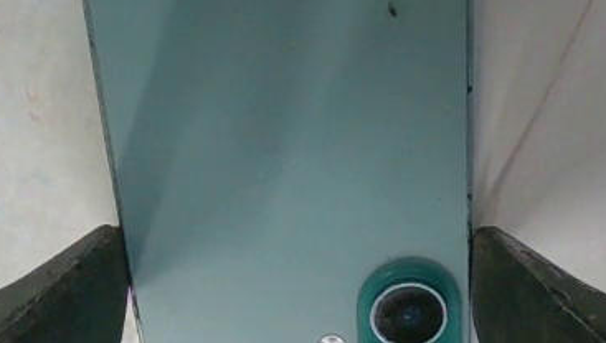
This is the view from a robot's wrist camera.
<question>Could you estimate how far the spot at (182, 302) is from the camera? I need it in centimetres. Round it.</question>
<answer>15 cm</answer>
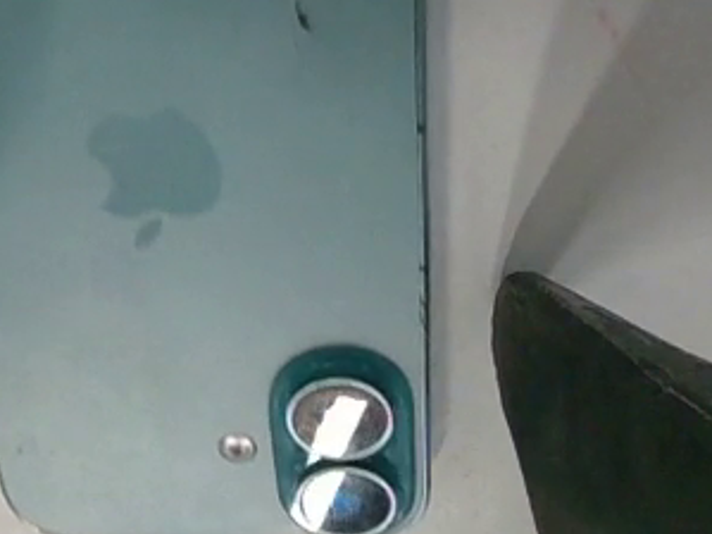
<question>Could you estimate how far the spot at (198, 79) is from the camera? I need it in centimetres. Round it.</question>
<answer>13 cm</answer>
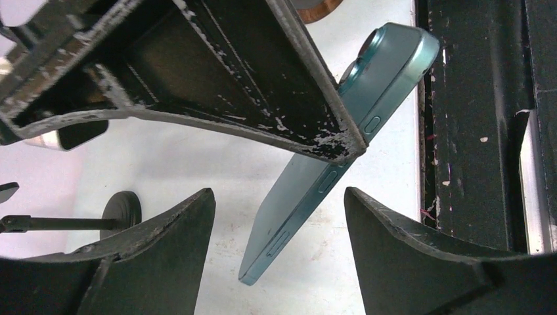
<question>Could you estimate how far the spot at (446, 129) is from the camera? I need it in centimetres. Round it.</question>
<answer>21 cm</answer>
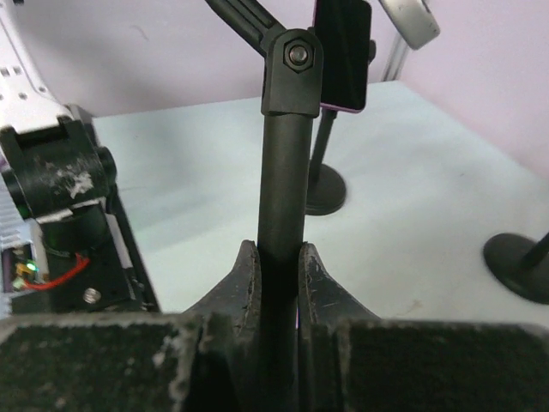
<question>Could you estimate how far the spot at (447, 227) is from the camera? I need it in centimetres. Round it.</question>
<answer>54 cm</answer>
